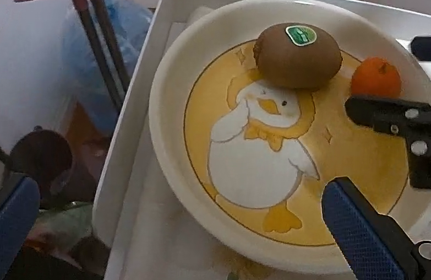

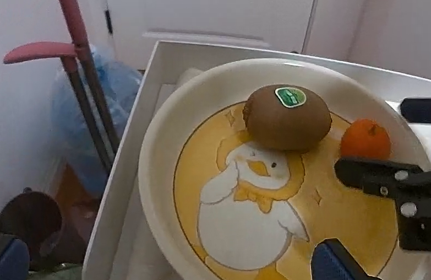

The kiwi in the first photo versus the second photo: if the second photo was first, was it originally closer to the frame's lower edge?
yes
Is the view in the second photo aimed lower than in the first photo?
no
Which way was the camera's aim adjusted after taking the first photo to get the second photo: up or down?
up
